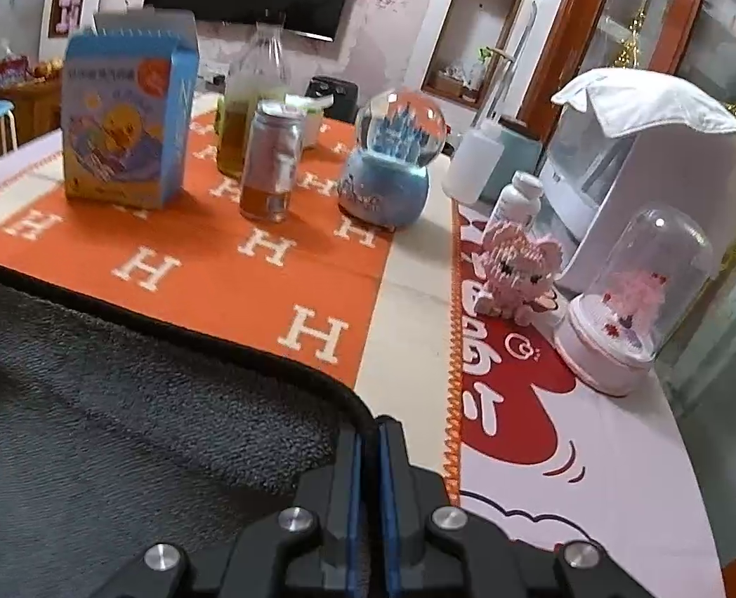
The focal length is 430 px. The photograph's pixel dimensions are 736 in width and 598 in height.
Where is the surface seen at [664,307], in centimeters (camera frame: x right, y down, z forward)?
(27.2, 0.4, 32.7)

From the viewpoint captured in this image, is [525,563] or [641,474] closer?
[525,563]

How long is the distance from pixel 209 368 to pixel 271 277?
8.29 inches

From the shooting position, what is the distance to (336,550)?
67 millimetres

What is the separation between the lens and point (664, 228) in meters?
0.299

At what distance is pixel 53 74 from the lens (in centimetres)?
168.6

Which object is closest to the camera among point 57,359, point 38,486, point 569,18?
point 38,486

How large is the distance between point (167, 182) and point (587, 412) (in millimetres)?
447

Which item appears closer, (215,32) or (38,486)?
(38,486)

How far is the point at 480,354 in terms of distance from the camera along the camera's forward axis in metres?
0.347

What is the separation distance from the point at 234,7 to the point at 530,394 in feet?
7.155

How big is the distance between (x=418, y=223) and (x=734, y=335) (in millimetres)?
488

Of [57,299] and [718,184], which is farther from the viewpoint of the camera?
[718,184]

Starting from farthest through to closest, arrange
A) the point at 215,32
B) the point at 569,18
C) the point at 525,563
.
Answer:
the point at 215,32, the point at 569,18, the point at 525,563

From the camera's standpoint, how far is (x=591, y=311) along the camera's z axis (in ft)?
1.199

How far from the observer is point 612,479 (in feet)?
0.885

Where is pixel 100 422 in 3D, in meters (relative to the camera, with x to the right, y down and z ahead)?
(-0.105, 0.047, 0.140)

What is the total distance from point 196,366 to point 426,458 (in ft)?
0.520

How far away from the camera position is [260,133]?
0.370m

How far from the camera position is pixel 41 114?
1621mm

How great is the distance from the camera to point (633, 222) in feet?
1.046

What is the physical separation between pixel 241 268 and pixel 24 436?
0.238 meters

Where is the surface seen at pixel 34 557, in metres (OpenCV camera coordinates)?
(-0.122, 0.092, 0.099)
